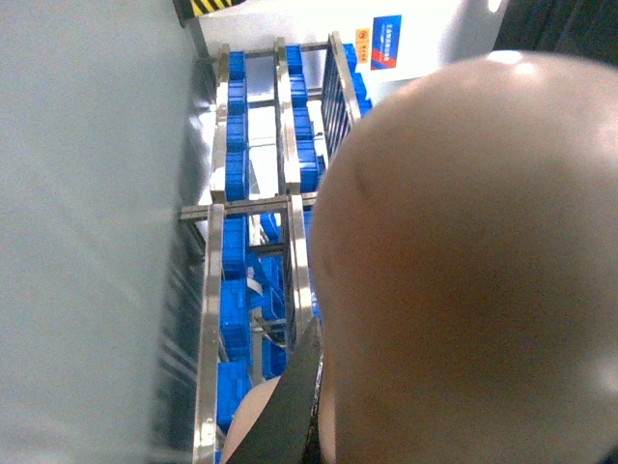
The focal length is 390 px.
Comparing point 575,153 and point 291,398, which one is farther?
point 291,398

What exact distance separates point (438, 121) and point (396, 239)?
0.056 ft

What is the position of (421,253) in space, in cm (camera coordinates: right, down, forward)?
(1.4, 0.2, 5.1)

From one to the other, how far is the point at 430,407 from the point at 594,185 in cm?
3.6

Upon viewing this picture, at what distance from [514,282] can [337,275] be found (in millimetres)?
25

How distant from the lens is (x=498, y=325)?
0.050 m

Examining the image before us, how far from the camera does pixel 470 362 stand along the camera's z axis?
5.1 centimetres

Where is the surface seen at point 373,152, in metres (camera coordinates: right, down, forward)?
(0.008, -0.013, 0.057)

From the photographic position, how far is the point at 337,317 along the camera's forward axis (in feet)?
0.210

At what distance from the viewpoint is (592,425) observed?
53 millimetres

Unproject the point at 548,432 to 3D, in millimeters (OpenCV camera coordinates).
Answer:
(31, 27, 53)

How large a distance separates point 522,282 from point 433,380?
18 millimetres

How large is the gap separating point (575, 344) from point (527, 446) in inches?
0.66

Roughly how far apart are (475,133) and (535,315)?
0.025m

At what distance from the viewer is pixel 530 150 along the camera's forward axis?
48 mm

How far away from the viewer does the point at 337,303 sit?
0.063m

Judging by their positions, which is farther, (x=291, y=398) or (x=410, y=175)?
(x=291, y=398)

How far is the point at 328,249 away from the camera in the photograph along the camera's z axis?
0.063 metres

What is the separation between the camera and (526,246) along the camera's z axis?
0.158ft

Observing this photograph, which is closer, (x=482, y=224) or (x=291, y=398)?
(x=482, y=224)

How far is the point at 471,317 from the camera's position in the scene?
0.166 ft
